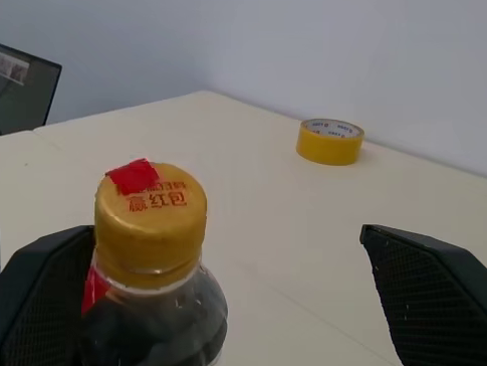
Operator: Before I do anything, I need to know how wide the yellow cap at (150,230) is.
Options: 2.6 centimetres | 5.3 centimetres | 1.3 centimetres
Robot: 2.6 centimetres
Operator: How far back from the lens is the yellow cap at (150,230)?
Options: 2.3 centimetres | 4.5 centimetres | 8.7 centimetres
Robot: 8.7 centimetres
